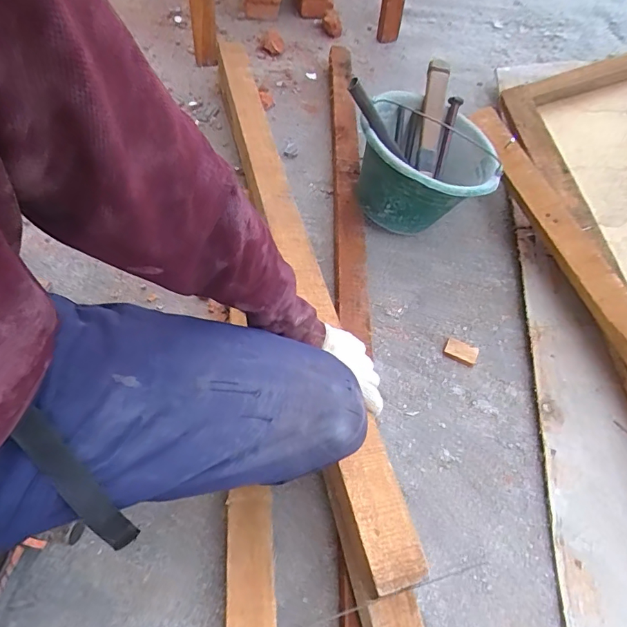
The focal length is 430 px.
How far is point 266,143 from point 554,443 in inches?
28.92

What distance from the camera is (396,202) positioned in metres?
0.781

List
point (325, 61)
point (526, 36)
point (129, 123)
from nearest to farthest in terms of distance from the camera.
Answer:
point (129, 123)
point (325, 61)
point (526, 36)

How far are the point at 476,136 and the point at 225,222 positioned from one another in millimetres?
642

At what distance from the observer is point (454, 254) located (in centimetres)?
85.5

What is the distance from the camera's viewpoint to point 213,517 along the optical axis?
0.577 m

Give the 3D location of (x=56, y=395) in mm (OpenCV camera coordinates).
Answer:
(-213, 68, 361)

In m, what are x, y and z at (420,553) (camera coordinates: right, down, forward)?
(0.112, 0.253, 0.457)

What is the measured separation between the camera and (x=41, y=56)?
178 mm

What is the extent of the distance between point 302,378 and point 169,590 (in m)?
0.344

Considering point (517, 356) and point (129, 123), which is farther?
point (517, 356)

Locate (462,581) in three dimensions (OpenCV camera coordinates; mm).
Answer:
(188, 338, 548)

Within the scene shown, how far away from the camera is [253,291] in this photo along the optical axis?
0.427 metres

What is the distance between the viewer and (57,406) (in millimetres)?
355

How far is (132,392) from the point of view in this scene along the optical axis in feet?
1.228

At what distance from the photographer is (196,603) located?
532 mm

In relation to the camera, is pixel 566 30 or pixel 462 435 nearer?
pixel 462 435

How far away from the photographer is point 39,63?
18.0cm

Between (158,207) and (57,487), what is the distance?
233mm

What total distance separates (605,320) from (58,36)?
737 mm

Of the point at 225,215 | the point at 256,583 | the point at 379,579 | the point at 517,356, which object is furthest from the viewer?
the point at 517,356

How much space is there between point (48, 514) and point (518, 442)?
0.601 m
